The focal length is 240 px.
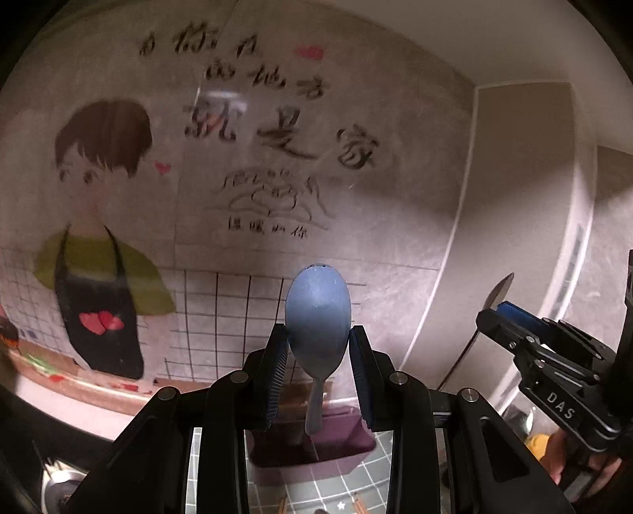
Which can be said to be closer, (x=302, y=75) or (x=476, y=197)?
(x=302, y=75)

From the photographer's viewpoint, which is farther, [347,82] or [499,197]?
[499,197]

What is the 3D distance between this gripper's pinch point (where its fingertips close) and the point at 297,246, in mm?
174

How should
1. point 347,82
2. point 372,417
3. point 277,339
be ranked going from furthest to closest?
1. point 347,82
2. point 277,339
3. point 372,417

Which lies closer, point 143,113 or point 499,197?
point 143,113

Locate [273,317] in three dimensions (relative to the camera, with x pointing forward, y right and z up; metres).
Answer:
(0.319, -0.060, -0.067)

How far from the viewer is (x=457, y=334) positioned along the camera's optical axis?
0.334 meters

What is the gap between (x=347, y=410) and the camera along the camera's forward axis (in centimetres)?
35.3

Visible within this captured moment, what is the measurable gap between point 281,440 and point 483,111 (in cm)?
62.2

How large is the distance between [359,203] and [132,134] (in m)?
0.291

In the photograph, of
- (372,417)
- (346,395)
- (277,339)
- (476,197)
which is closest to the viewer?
(372,417)

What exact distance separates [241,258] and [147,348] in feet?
0.667

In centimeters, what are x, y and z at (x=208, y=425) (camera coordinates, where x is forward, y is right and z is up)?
(5.5, -3.2, -4.6)

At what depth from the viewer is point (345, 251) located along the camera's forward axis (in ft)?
1.034

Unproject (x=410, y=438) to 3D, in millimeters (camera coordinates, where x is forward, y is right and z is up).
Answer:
(51, 26, -47)

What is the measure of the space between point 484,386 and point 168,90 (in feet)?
1.822

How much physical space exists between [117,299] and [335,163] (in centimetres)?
33.2

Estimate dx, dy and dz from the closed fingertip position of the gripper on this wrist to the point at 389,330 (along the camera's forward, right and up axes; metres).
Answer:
(0.266, 0.124, -0.075)

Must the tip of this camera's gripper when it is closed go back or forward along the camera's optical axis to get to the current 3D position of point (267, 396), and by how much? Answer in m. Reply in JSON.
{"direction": "back", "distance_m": 0.058}

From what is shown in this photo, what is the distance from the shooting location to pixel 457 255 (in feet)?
1.156

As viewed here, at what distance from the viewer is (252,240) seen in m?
0.273

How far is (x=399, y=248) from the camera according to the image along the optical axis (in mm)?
338

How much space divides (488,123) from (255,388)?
17.81 inches

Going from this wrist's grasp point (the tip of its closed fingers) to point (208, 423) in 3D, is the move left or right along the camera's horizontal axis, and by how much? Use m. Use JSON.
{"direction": "left", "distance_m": 0.032}

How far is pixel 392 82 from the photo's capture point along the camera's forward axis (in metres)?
0.243

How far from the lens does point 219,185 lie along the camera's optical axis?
0.239 m

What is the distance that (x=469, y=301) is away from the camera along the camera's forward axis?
0.322 m
